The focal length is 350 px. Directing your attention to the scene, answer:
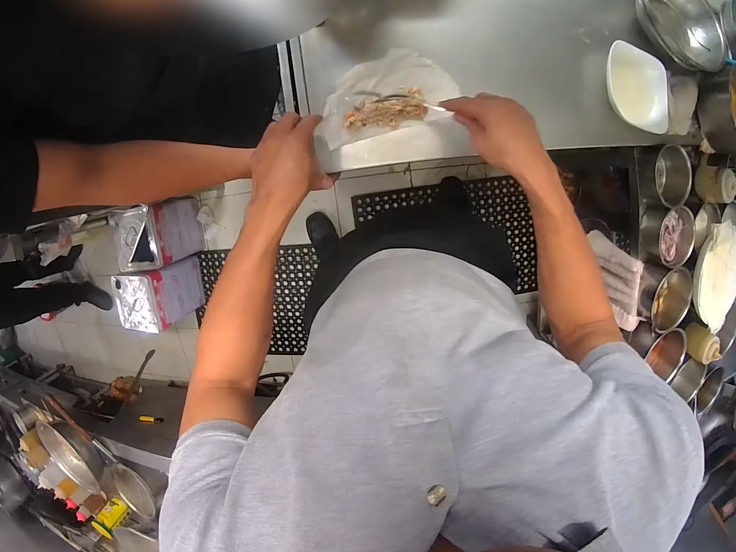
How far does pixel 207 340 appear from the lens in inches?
13.80

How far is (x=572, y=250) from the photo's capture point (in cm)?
34.2

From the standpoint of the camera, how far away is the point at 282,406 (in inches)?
9.96

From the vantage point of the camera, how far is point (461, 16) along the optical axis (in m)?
0.420

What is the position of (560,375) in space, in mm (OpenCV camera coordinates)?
(137, 75, 214)

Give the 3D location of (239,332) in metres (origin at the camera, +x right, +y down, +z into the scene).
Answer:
(-0.139, 0.064, 0.357)

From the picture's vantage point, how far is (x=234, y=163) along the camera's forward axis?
47.0 cm

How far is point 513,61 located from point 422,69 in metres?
0.152

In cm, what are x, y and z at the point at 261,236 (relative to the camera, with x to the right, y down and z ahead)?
(-11.8, -4.2, 37.0)

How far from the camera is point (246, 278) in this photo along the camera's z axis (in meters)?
0.365

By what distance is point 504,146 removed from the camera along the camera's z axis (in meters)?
0.331

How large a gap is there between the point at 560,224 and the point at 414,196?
101.1 centimetres

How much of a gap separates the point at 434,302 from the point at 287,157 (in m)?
0.221

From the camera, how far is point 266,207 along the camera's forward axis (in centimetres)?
36.7

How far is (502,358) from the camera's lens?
0.243 m
